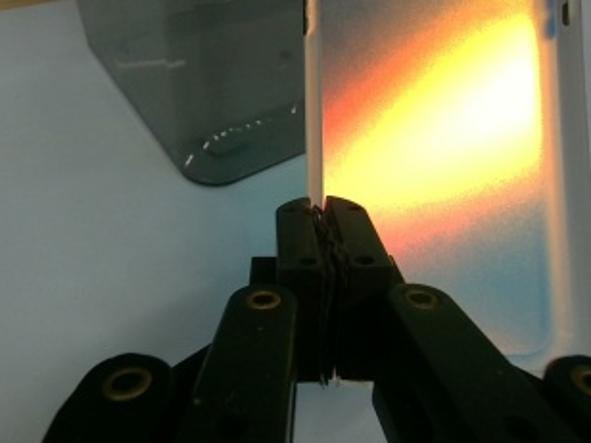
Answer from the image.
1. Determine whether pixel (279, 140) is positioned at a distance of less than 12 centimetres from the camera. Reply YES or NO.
NO.
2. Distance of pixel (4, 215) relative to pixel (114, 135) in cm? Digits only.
6.9
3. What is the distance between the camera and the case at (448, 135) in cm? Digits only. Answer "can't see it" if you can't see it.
10.6
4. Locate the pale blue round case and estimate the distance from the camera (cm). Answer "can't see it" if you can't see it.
can't see it
